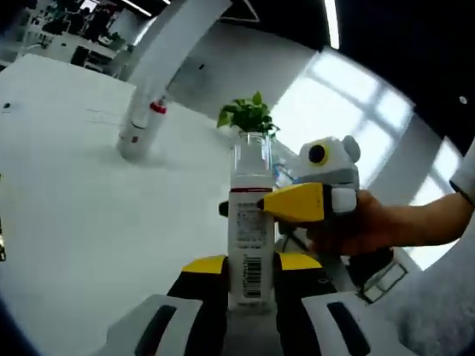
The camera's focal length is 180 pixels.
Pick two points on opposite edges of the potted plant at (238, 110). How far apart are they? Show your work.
Actual size ≈ 32.6 cm
Edges: (221, 108), (270, 115)
Size in the image = √((270 − 221)² + (115 − 108)²) = 49 px
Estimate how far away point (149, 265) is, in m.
0.19
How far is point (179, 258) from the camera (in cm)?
23.4
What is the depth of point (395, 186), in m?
1.84
